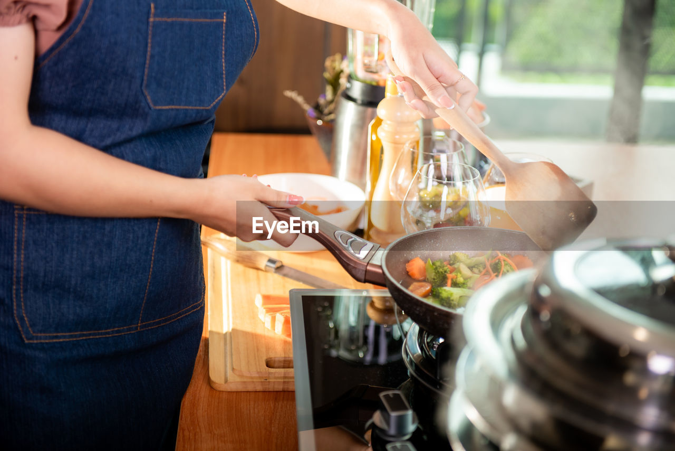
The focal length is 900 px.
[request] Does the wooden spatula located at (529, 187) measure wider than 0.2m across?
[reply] No.
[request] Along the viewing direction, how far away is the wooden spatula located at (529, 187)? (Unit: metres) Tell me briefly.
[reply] Looks like 1.3m.
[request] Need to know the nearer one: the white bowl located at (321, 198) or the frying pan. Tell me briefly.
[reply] Should be the frying pan.
